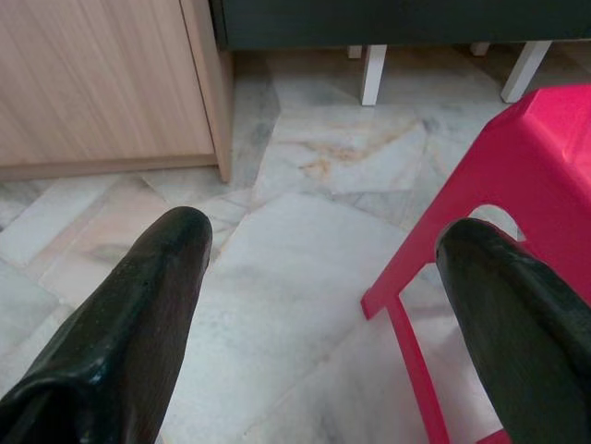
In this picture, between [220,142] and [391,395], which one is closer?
[391,395]

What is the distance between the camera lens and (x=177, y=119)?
705mm

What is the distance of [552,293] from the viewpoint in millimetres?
66

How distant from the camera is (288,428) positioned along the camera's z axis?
56.1 cm

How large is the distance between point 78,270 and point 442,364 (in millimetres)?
688

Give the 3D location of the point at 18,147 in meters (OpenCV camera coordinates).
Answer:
(-0.548, -0.149, 0.729)

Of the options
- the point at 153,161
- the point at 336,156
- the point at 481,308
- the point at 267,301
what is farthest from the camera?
the point at 336,156

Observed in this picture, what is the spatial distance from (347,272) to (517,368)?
0.656 meters

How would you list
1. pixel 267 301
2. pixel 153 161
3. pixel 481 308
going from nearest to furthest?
pixel 481 308
pixel 267 301
pixel 153 161

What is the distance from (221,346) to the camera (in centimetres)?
63.6

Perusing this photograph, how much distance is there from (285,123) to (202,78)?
37.1 cm

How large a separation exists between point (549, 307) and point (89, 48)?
0.701 m

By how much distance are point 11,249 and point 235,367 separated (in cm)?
52.7

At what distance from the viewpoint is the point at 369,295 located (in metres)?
0.643

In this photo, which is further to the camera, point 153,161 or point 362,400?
point 153,161

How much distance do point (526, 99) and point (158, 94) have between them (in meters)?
0.572

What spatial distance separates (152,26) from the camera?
56.3cm

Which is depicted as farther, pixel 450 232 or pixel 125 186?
pixel 125 186

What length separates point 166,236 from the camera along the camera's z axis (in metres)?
0.082

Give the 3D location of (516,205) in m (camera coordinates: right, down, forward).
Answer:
(0.174, -0.014, 0.296)

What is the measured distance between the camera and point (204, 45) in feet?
2.061

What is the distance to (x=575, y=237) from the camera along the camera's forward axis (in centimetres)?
24.8

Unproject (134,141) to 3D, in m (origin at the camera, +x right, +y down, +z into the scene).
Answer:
(-0.325, -0.161, 0.740)
